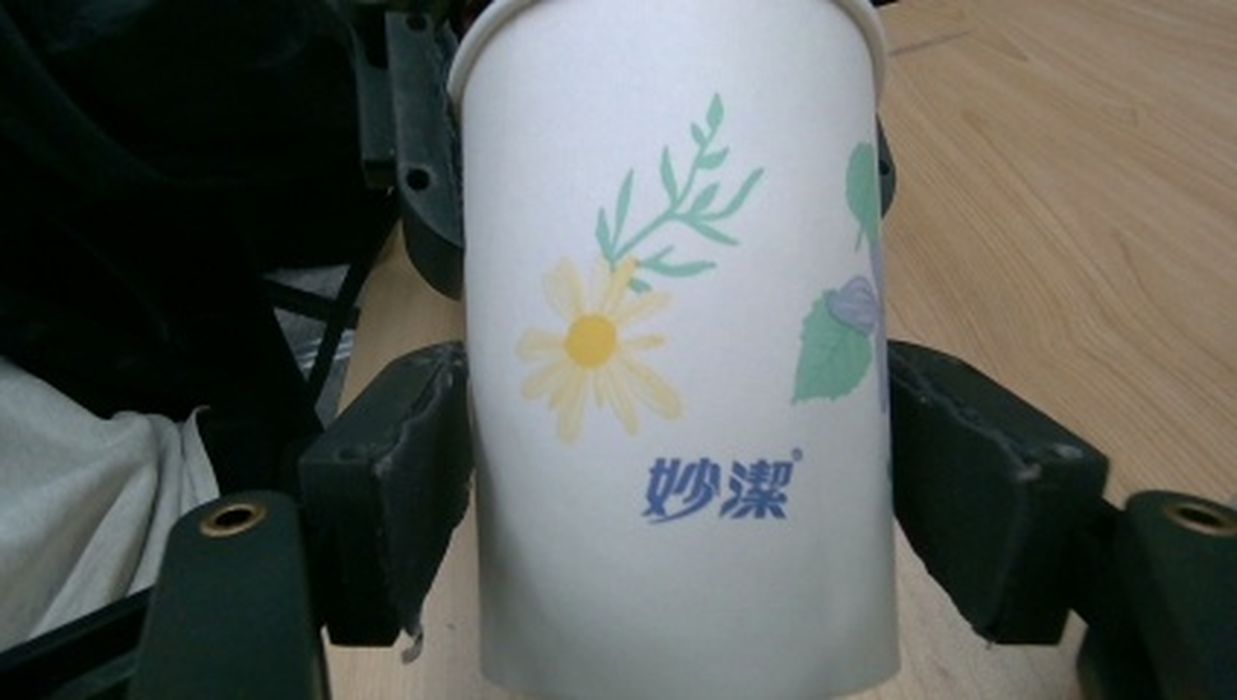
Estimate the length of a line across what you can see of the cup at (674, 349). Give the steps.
Real size ~ 5.5 cm
Edges: (469, 354), (886, 344)
Size in the image = sqrt((886 - 469)**2 + (354 - 344)**2) = 417 px
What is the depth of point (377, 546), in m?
0.07
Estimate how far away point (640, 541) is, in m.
0.07
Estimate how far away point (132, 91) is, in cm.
28.1
